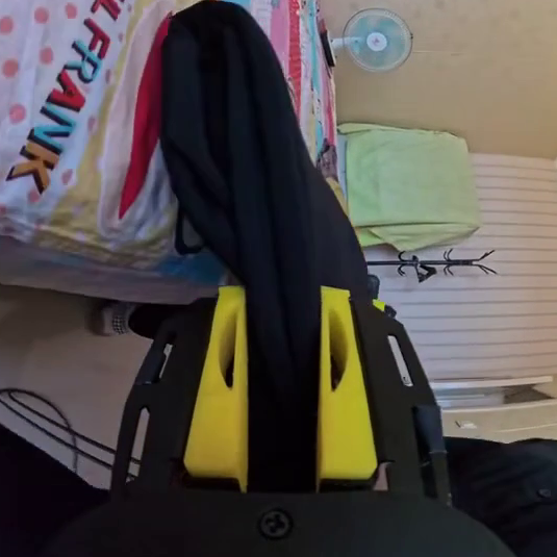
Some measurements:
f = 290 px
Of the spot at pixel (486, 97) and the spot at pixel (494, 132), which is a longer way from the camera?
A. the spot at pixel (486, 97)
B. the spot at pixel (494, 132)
B
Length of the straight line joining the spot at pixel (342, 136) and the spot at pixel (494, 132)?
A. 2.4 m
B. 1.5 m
B
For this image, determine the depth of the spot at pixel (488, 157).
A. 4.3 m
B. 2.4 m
B
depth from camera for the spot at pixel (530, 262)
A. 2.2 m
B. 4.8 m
A
